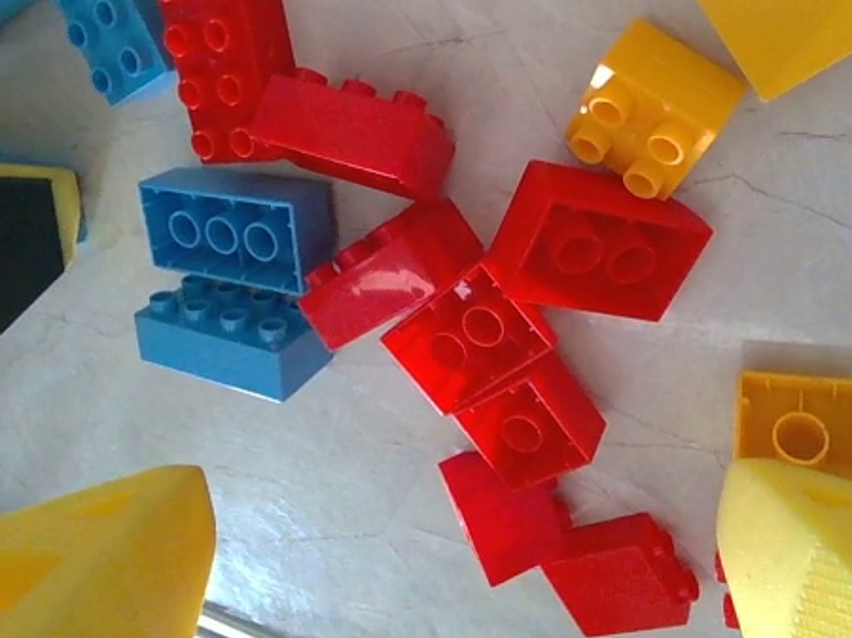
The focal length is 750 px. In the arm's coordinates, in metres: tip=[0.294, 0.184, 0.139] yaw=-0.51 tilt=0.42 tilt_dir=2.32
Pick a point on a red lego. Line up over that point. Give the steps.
Red lego: pixel (580, 243)
Where the gripper would land: (632, 227)
Offset right in the image ≈ -0.012 m
Offset up in the image ≈ -0.005 m
Image right, in the arm's axes = (cos(yaw), sin(yaw)) = (cos(-0.51), sin(-0.51)) = (0.873, -0.488)
Image up, in the arm's axes = (-sin(yaw), cos(yaw)) = (0.488, 0.873)
Move = offset right × image right + offset up × image up = -0.012 × (0.873, -0.488) + (-0.005) × (0.488, 0.873) = (-0.013, 0.001) m
Target = tip + move = (0.294, 0.184) + (-0.013, 0.001) = (0.281, 0.185) m
Distance to move = √((-0.013)² + 0.001²) = 0.013 m
Lined up to begin with (within 0.02 m)? 0.013 < 0.02, so yes
